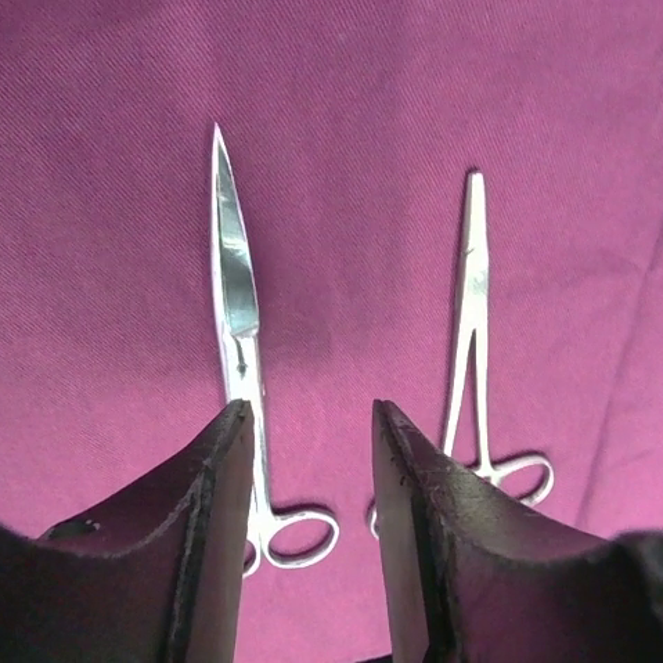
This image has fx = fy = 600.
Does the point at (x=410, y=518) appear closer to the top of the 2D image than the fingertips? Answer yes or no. no
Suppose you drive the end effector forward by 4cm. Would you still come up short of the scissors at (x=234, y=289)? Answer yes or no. no
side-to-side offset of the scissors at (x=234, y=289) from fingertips left: 1.9cm
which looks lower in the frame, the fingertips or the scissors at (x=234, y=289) the fingertips
